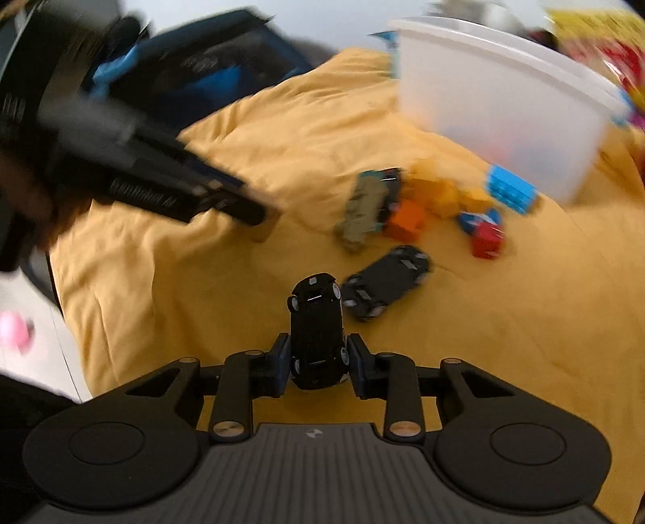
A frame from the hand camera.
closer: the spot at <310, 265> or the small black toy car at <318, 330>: The small black toy car at <318, 330>
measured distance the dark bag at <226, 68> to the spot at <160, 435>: 0.84 metres
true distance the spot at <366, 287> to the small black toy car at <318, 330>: 0.06 metres
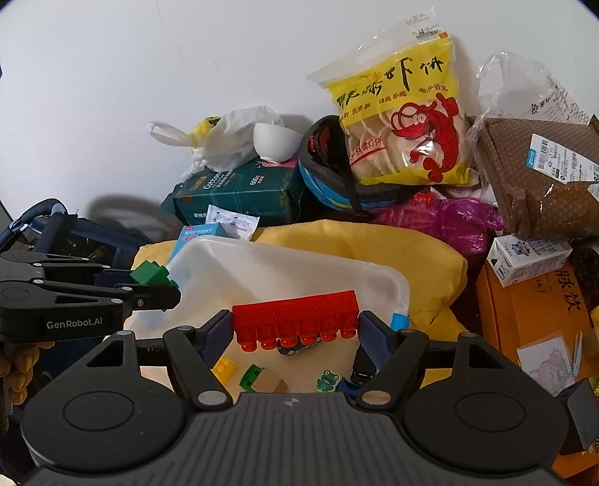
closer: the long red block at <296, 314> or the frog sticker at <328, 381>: The long red block
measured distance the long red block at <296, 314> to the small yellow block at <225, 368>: 0.26 metres
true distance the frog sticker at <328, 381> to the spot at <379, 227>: 0.24 metres
